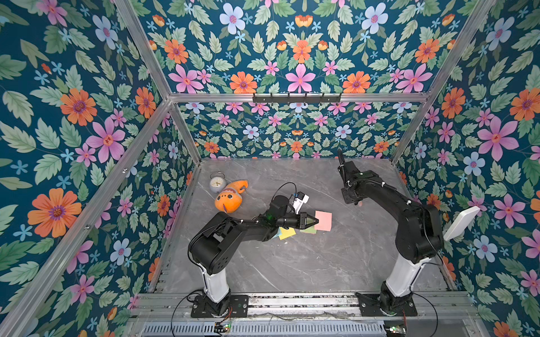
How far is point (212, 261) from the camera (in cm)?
47.4
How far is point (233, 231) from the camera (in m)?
0.510
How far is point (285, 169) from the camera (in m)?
1.184
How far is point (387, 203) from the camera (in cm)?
57.4
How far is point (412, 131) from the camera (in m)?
1.086
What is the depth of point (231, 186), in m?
1.041
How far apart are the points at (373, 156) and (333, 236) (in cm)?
60.5
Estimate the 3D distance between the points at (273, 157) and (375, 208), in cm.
63.4
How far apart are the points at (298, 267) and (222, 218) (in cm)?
46.2
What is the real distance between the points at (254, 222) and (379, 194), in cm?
38.6
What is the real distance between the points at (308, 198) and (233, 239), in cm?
40.5
